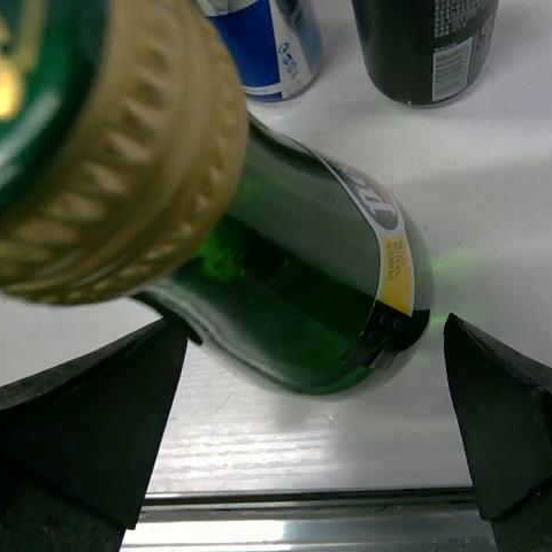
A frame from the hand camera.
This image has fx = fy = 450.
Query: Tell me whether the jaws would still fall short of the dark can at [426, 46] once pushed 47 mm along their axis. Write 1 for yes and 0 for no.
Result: 1
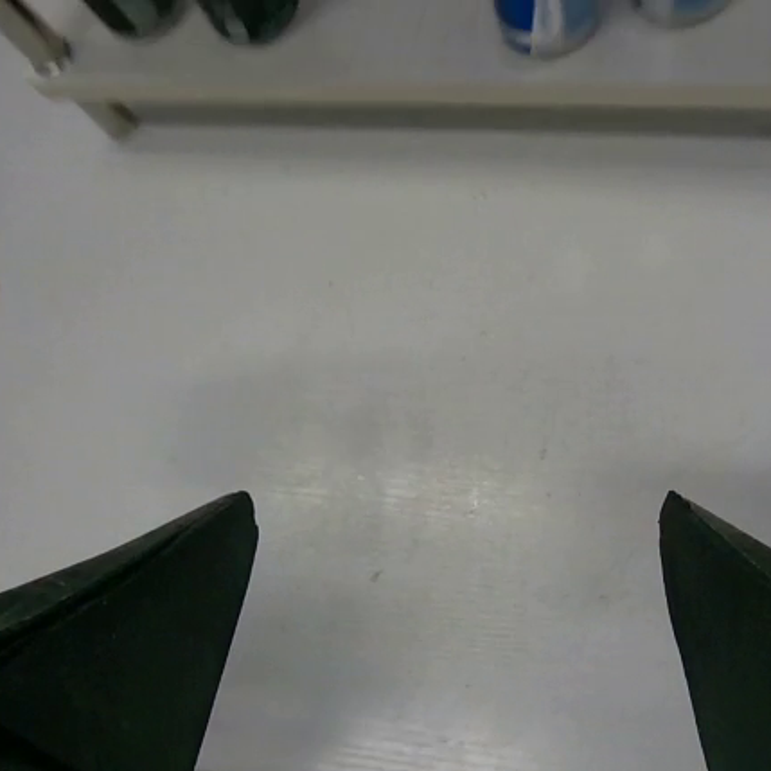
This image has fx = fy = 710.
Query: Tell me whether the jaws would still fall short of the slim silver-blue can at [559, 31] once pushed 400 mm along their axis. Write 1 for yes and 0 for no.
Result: 0
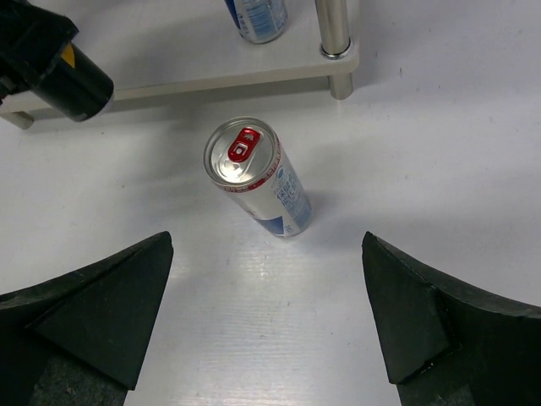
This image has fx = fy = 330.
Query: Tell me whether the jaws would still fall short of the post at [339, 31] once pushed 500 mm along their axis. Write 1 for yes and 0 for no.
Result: 0
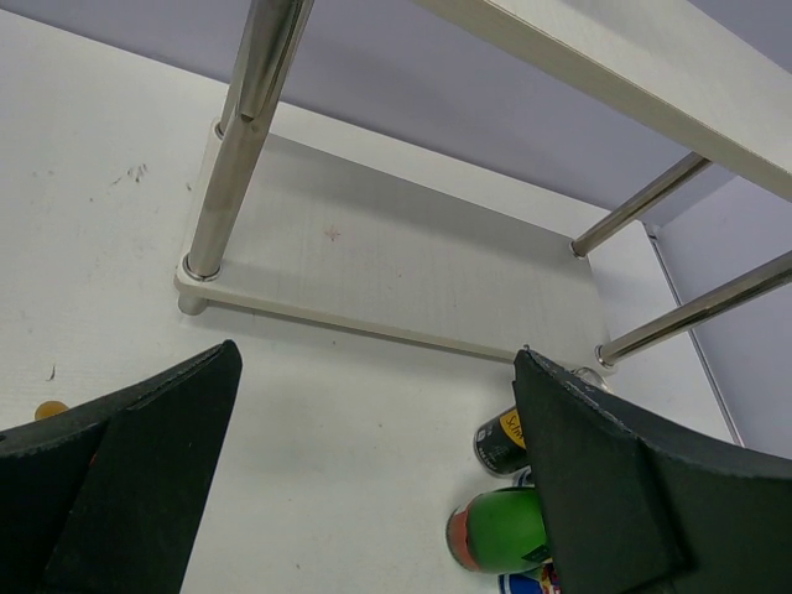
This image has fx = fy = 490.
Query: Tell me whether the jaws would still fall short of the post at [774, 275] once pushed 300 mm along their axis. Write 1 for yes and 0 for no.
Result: 0
